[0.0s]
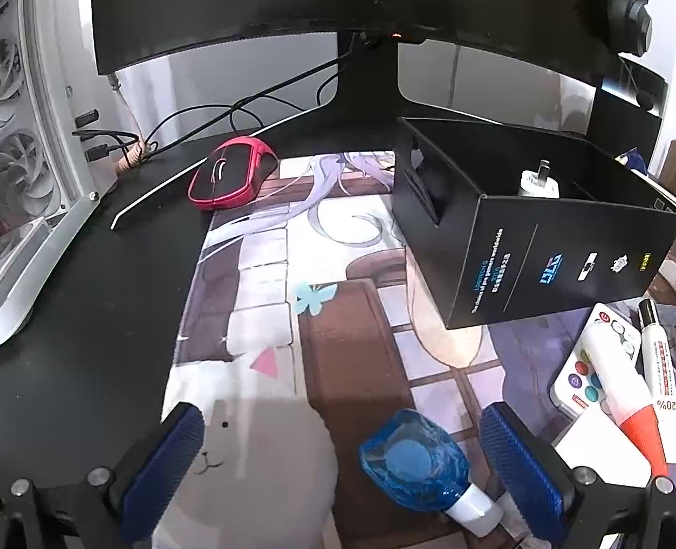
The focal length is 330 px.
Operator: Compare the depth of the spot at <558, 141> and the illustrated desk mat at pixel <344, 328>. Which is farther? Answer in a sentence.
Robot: Of the spot at <558, 141> and the illustrated desk mat at pixel <344, 328>, the more remote from the camera is the spot at <558, 141>.
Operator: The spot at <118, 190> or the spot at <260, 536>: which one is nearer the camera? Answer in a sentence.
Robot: Comparing how far the spot at <118, 190> and the spot at <260, 536> are from the camera, the nearer is the spot at <260, 536>.
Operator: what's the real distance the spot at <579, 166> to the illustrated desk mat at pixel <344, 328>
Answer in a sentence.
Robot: In the real scene, the spot at <579, 166> and the illustrated desk mat at pixel <344, 328> are separated by 245 mm, point to point.
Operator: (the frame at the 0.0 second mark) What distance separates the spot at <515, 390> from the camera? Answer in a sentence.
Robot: The depth at the spot at <515, 390> is 126 mm.
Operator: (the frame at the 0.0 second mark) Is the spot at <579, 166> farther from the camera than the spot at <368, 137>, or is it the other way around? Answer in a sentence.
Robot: Of the spot at <579, 166> and the spot at <368, 137>, the more distant from the viewpoint is the spot at <368, 137>.
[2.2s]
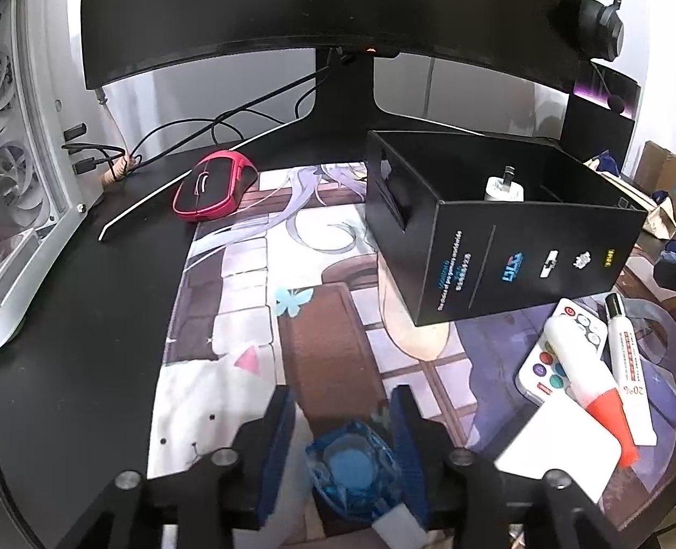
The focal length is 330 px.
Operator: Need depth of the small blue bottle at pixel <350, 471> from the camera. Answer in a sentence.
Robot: The distance from the camera to the small blue bottle at pixel <350, 471> is 102 mm.
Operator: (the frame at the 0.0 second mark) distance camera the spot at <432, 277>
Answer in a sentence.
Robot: The z-distance from the camera to the spot at <432, 277> is 171 mm.
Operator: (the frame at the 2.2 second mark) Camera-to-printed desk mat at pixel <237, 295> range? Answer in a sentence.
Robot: The depth at the printed desk mat at pixel <237, 295> is 193 mm.
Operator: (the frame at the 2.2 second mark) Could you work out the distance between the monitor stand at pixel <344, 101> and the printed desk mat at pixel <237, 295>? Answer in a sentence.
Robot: The segment joining the monitor stand at pixel <344, 101> and the printed desk mat at pixel <237, 295> has a length of 377 mm.
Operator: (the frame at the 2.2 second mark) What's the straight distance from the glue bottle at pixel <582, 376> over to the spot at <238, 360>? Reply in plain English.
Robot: Straight-line distance, the glue bottle at pixel <582, 376> to the spot at <238, 360>: 165 mm.
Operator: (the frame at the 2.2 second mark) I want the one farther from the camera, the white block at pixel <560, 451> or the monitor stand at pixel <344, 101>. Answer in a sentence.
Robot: Out of the white block at pixel <560, 451> and the monitor stand at pixel <344, 101>, the one further from the camera is the monitor stand.
